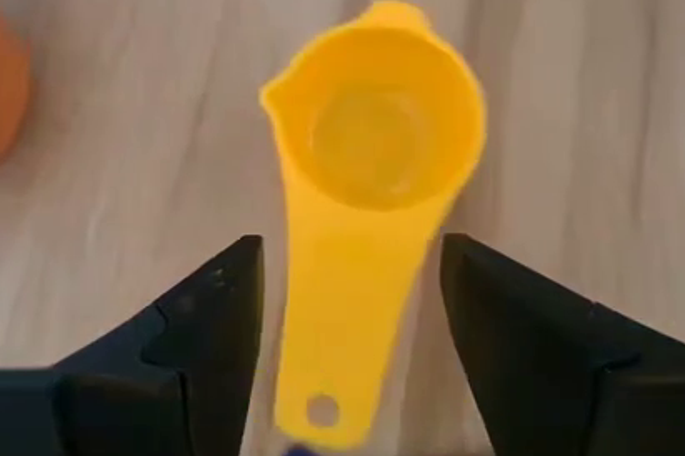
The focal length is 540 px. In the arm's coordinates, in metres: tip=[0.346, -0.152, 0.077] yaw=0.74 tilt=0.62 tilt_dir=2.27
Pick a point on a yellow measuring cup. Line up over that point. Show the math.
Yellow measuring cup: pixel (375, 132)
Going straight down, the gripper lands at: (327, 283)
Offset right in the image ≈ 0.021 m
Offset up in the image ≈ 0.057 m
Image right, in the arm's axes = (cos(yaw), sin(yaw)) = (cos(0.74), sin(0.74)) = (0.738, 0.674)
Image up, in the arm's axes = (-sin(yaw), cos(yaw)) = (-0.674, 0.738)
Move = offset right × image right + offset up × image up = 0.021 × (0.738, 0.674) + 0.057 × (-0.674, 0.738) = (-0.023, 0.056) m
New position = tip + move = (0.346, -0.152) + (-0.023, 0.056) = (0.323, -0.096) m
Length of the move = √((-0.023)² + 0.056²) = 0.061 m
Already lined up (within 0.02 m)? 0.061 ≥ 0.02, so no
